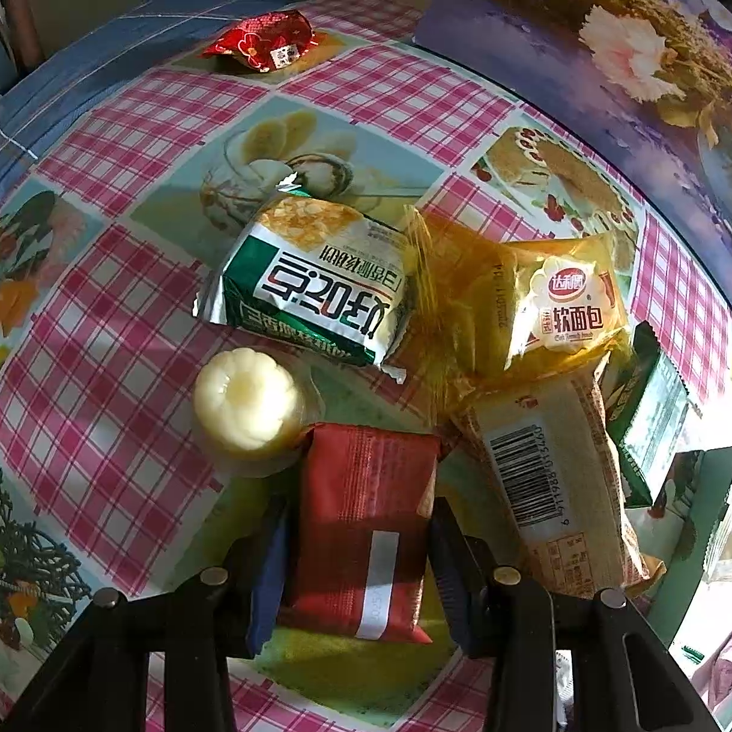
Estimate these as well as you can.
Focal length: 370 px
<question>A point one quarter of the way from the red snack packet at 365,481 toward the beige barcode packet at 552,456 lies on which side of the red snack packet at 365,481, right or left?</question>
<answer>right</answer>
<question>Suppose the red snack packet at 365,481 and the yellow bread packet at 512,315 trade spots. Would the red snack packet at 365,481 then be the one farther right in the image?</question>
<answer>yes</answer>
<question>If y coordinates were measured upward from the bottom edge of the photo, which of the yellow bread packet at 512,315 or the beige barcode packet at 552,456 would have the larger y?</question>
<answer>the yellow bread packet</answer>
